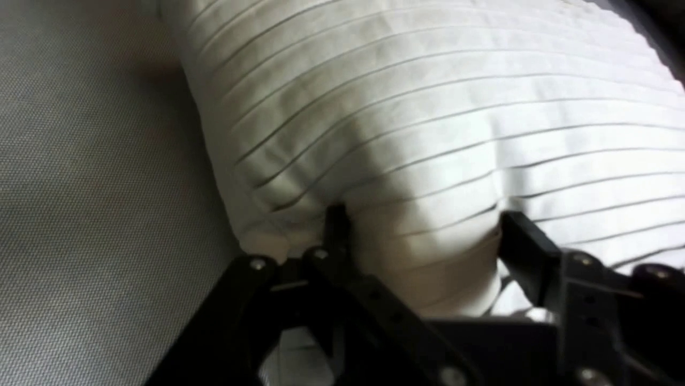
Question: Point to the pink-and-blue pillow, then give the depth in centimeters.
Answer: not found

Question: Find the pillow and give the pixel.
Answer: (428,107)

